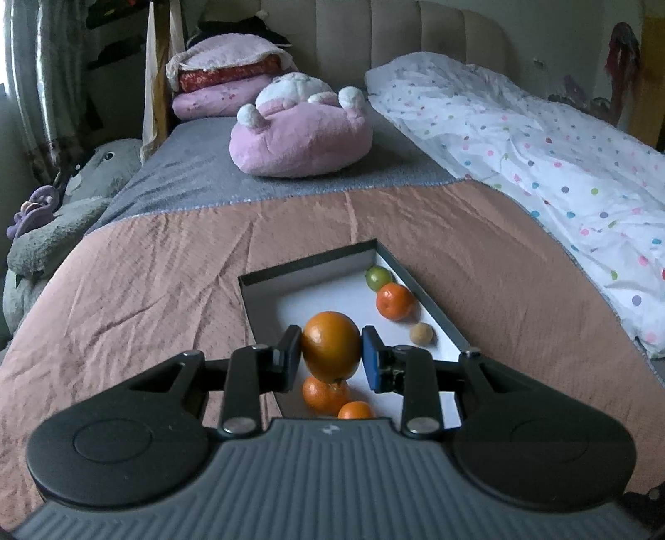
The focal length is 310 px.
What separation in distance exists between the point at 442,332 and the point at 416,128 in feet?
2.512

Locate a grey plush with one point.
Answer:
(62,216)

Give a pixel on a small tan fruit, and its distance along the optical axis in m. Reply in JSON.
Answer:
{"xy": [421, 333], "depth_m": 0.308}

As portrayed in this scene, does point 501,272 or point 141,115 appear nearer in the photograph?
point 501,272

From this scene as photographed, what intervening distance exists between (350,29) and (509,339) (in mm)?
1854

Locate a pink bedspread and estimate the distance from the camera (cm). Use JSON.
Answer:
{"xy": [166, 270], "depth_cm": 39.7}

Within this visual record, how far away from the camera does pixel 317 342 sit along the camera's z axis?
0.457 feet

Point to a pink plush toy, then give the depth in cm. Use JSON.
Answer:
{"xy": [301, 137], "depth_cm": 55.0}

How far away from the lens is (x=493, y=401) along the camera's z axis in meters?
0.064

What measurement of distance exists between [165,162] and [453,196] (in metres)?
0.723

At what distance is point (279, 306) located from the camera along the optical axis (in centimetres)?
35.6

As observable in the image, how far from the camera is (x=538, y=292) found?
1.220 ft

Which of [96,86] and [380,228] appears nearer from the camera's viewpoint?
[380,228]

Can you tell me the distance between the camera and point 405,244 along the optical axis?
0.445m

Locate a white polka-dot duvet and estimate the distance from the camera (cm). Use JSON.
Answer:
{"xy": [540, 166], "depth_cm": 55.4}

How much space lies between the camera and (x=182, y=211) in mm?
513

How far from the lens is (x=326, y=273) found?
382 mm

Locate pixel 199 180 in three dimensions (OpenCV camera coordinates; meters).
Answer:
(-0.293, -0.176, 0.626)

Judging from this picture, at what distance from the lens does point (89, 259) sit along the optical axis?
39.5cm

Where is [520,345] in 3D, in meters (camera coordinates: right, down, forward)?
(0.223, 0.101, 0.310)

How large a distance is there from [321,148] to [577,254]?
1.701ft

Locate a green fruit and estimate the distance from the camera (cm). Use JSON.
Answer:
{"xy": [378, 277], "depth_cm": 36.5}

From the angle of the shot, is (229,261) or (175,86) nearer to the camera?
(229,261)
